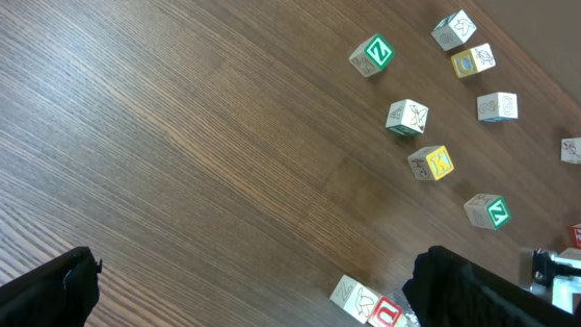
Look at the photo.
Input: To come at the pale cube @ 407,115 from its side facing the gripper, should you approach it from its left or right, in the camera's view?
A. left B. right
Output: A
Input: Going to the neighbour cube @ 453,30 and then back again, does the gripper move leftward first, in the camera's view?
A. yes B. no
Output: B
